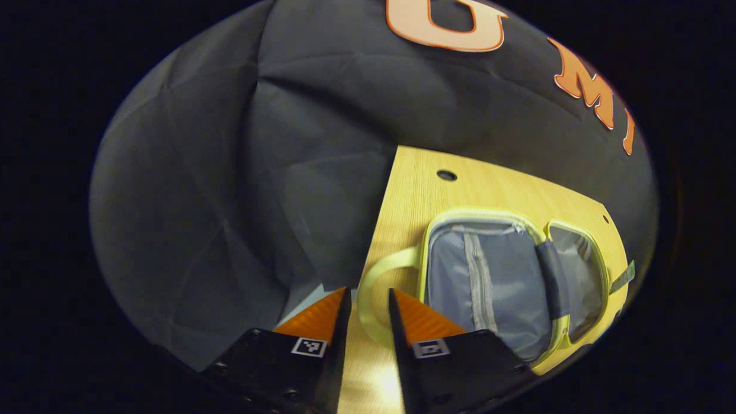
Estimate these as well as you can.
The spot at column 394, row 314 or the spot at column 235, row 313, which one's closer?
=> The spot at column 394, row 314.
Can you tell how far the spot at column 523, row 186 is from the camera (centimeters)?
=> 42.4 centimeters.
camera to the spot at column 280, row 135 distance pls
Measure in centimeters.
=> 43.3 centimeters.
In this picture, how far from the camera is the spot at column 370, row 319 (centimeters)?
=> 16.9 centimeters.
